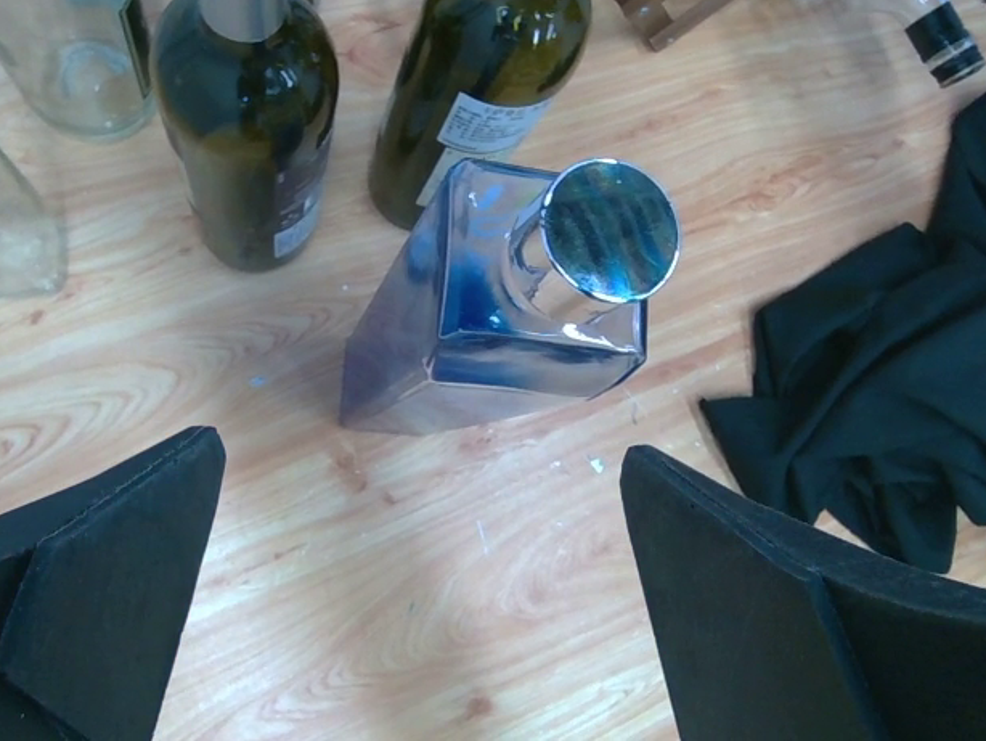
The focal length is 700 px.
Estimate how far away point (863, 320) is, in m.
0.48
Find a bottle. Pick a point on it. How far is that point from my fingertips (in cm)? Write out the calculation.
Where the fingertips would meet: pixel (418, 449), depth: about 14.9 cm
Bottle: pixel (241, 61), depth: about 24.4 cm
Forward = object depth - fingertip depth = 24.4 - 14.9 = 9.5 cm
Right of the fingertips: about -6.3 cm
Down from the fingertips: about -12.5 cm
Distance = sqrt(forward^2 + right^2 + down^2) = sqrt(9.5^2 + (-6.3)^2 + (-12.5)^2) = 16.9 cm
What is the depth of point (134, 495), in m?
0.10
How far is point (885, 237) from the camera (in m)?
0.54
